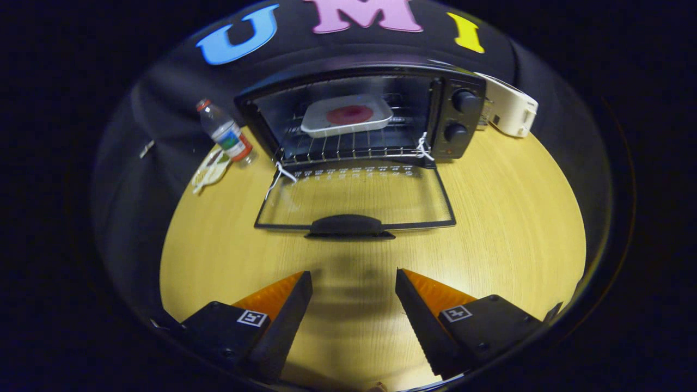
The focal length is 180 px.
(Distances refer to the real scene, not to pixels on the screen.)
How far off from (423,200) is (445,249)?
0.081m

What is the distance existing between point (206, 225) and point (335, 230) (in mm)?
259

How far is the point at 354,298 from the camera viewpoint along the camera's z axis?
0.559 feet

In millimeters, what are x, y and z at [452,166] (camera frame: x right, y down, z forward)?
(166, -62, 256)

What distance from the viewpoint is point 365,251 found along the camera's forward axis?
20.0cm

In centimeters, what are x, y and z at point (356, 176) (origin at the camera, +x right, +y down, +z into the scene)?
(0.4, -3.8, 26.0)

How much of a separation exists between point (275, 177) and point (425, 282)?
10.57 inches

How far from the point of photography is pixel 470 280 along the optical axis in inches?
6.24

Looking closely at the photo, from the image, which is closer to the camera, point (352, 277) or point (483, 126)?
point (352, 277)

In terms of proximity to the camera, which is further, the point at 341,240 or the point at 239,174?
the point at 239,174

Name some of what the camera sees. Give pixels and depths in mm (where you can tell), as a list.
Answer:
- toaster oven door (357, 199): 239 mm
- food (349, 114): 301 mm
- pale tray (318, 124)
- bare wooden table (517, 218)
- plastic bottle (224, 132): 207 mm
- wire rack (348, 146)

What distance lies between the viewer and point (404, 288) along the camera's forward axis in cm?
11.3

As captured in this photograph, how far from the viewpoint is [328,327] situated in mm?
150

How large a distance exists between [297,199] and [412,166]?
183mm

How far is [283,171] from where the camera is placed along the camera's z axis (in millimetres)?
271

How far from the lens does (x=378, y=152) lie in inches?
9.68

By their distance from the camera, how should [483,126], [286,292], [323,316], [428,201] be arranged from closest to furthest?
[286,292] → [323,316] → [428,201] → [483,126]

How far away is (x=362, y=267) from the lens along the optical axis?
7.45 inches
